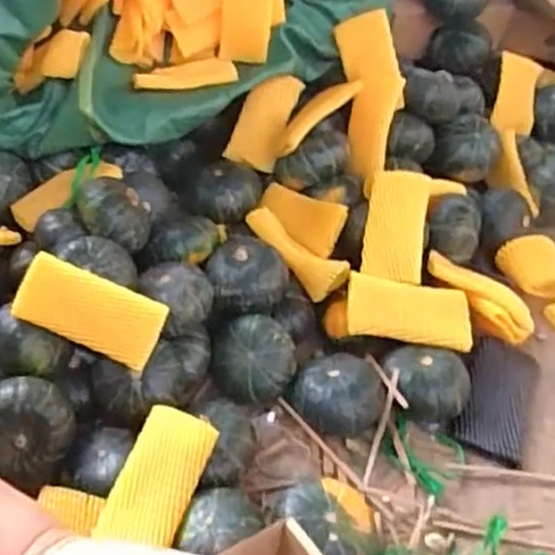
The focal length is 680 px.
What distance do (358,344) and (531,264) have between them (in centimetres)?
27.5

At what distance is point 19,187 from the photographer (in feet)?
2.812

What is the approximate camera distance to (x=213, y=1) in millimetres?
895

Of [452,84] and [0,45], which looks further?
[452,84]

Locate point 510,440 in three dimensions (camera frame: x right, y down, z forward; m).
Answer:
(0.238, 0.169, 0.753)

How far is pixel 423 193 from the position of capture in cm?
87.7

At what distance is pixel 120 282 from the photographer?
2.256ft

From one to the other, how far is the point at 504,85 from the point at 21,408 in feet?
2.825

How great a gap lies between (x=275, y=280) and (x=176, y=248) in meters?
0.123

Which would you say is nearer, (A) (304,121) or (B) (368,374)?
(B) (368,374)

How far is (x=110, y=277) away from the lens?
0.682 metres

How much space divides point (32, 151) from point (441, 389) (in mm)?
588

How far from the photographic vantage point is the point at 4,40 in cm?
77.9

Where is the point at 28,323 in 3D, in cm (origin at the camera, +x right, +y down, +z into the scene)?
(-25.2, 4.6, 66.0)

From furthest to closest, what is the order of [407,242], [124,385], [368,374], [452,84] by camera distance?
[452,84] > [407,242] > [368,374] > [124,385]

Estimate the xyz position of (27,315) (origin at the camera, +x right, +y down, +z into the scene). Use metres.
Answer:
(-0.253, 0.038, 0.657)

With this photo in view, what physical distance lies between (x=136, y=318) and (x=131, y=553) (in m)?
0.415

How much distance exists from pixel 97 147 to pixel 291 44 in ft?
1.037

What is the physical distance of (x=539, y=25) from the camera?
1.216 meters

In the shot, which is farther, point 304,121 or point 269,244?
point 304,121

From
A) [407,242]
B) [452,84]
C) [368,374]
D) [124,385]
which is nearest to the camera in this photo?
[124,385]

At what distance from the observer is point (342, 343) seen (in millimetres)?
813

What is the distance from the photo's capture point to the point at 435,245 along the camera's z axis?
0.900m
